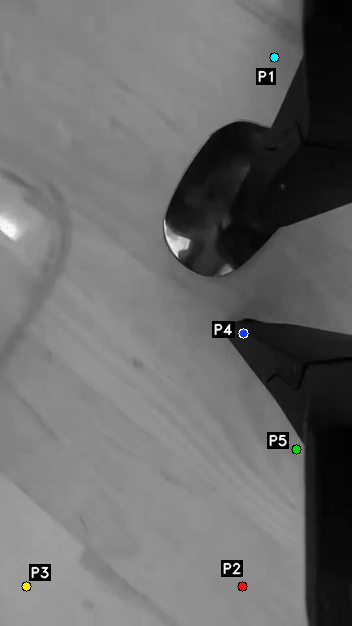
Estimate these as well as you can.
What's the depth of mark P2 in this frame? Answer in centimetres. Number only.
10.3
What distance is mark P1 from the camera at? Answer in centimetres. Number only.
9.3
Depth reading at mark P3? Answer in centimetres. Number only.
10.0
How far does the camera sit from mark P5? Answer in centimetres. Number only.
10.1
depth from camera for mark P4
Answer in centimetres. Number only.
8.9
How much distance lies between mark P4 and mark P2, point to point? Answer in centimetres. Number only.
8.5
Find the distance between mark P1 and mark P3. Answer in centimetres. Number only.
18.1
